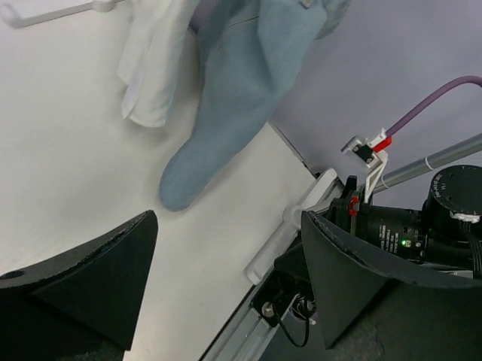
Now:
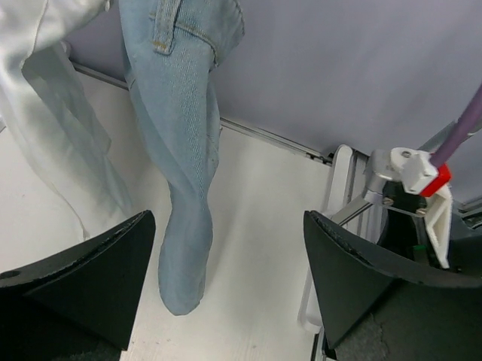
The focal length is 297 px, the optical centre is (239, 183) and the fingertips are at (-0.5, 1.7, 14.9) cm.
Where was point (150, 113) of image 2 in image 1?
[264, 37]
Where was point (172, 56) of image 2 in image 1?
[308, 10]
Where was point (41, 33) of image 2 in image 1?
out of view
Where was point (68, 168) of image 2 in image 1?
[171, 49]
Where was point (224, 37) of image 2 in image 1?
[331, 21]
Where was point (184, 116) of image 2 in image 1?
[296, 45]
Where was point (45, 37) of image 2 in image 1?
out of view
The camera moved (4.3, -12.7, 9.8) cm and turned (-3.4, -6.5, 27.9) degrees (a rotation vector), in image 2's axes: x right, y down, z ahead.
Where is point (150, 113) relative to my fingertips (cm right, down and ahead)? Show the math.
Same point in image 1: (264, 37)
Lens distortion: small
With the camera's turn undone = (264, 37) rotated by (3.4, 6.5, -27.9) degrees = (220, 12)
Shift in y = 12 - 113 = -101 px
Pixels from centre = 12 - 183 = -171 px
Depth = (focal length * move down - pixels from centre * move ahead) / shift = (297 * (-12.7) - (-171) * 9.8) / (-101) = (-3771.9 - (-1675.8)) / (-101) = -2096.1 / (-101) = 20.8 cm
Right of the camera = (x - centre x) * depth / focal length = (150 - 239) * 20.8 / 297 = -6.2 cm
Down from the camera = (y - centre y) * depth / focal length = (113 - 183) * 20.8 / 297 = -4.9 cm
From the fingertips = (right, down, depth) - fingertips = (-6.2, -4.9, 20.8) - (-0.5, 1.7, 14.9) = (-5.7, -6.6, 5.9) cm
Between the fingers? no
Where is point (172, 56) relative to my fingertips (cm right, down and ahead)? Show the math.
Same point in image 1: (308, 10)
Lens distortion: small
With the camera's turn undone = (308, 10) rotated by (3.4, 6.5, -27.9) degrees = (247, -38)
Shift in y = -38 - 56 = -94 px
Pixels from centre = -38 - 183 = -221 px
Depth = (focal length * move down - pixels from centre * move ahead) / shift = (297 * (-12.7) - (-221) * 9.8) / (-94) = (-3771.9 - (-2165.8)) / (-94) = -1606.1 / (-94) = 17.1 cm
Right of the camera = (x - centre x) * depth / focal length = (172 - 239) * 17.1 / 297 = -3.9 cm
Down from the camera = (y - centre y) * depth / focal length = (56 - 183) * 17.1 / 297 = -7.3 cm
From the fingertips = (right, down, depth) - fingertips = (-3.9, -7.3, 17.1) - (-0.5, 1.7, 14.9) = (-3.4, -9.0, 2.2) cm
Between the fingers? no
